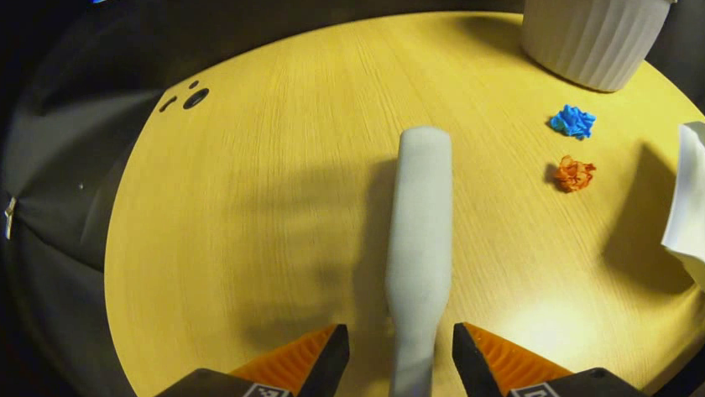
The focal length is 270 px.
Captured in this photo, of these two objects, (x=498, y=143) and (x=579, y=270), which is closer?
(x=579, y=270)

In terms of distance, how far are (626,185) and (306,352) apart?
299 mm

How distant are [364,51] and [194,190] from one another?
265mm

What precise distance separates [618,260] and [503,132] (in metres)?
0.17

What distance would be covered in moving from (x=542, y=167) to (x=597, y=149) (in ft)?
0.27

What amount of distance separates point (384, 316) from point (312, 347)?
0.223 ft

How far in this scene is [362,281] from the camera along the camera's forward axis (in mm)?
175

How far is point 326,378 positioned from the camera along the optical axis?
0.302ft

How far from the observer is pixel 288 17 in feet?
1.04

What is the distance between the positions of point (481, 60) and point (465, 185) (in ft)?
0.66

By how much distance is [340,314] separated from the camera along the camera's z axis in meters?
0.17

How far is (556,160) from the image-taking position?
181mm

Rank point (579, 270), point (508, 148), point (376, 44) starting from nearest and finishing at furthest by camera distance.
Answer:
point (579, 270)
point (508, 148)
point (376, 44)

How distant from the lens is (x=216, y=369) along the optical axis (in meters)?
0.16

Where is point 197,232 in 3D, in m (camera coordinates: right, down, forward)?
(-0.146, 0.034, 0.220)

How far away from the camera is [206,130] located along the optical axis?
279 millimetres

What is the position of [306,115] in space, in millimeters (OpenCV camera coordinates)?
(-47, -92, 250)

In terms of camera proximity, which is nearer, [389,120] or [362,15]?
[389,120]

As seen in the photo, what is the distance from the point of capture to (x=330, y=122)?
0.24 meters

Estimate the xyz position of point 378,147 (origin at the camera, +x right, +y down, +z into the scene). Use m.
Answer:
(0.021, -0.048, 0.217)

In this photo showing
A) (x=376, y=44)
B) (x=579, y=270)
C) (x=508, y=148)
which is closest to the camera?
(x=579, y=270)

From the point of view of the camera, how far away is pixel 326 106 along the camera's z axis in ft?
0.82

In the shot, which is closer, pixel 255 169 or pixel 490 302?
pixel 490 302
